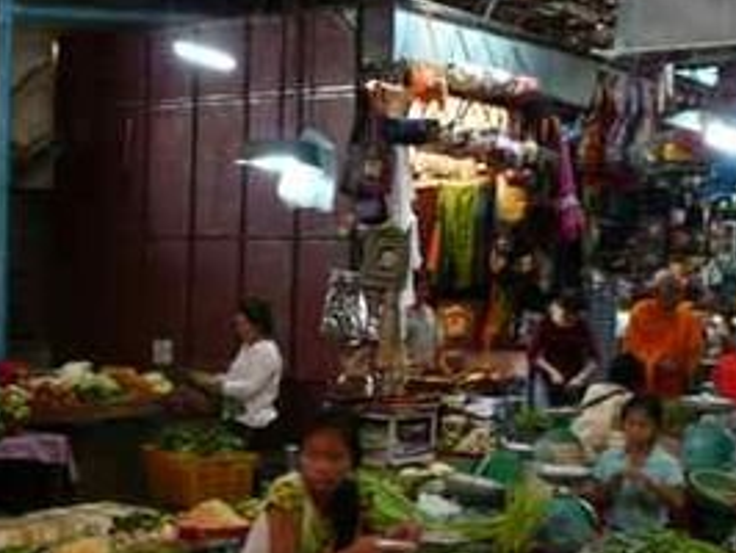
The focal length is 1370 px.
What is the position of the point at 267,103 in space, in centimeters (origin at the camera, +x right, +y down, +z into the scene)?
(-92, -155, 1253)

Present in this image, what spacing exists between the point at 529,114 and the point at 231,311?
10.8 ft

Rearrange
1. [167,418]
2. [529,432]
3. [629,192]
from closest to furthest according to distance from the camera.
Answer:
1. [529,432]
2. [167,418]
3. [629,192]

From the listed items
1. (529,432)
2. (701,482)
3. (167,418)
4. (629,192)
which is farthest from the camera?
(629,192)

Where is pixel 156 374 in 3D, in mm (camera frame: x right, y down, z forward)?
(-1749, 809, 11223)

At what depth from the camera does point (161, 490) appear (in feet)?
33.0

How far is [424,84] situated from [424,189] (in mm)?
1344

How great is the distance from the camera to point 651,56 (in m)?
10.9

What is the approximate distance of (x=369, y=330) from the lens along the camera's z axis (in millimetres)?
11290

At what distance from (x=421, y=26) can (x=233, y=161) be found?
6.82 ft

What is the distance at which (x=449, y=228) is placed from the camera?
12324mm

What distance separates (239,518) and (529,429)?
9.87 ft

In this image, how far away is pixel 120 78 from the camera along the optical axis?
44.0 ft

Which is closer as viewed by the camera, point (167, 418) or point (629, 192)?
point (167, 418)

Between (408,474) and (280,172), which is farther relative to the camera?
(280,172)

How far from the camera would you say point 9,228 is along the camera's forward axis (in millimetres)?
13570

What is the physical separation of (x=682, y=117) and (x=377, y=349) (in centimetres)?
312

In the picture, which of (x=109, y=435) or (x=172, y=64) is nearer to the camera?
(x=109, y=435)

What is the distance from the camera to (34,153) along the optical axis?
13.6 m

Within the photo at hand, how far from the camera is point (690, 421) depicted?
818 centimetres

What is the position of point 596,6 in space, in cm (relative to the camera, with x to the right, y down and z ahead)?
(260, -307, 1633)

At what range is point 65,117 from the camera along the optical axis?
540 inches

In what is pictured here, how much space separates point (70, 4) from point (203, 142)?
1.74 m
